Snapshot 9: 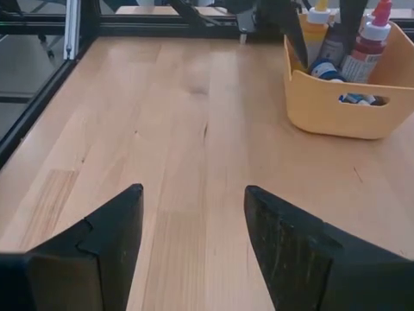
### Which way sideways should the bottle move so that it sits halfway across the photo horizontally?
left

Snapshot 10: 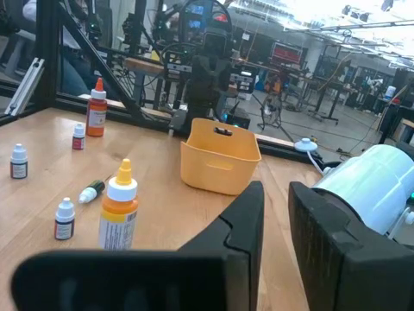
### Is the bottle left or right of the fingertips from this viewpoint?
left

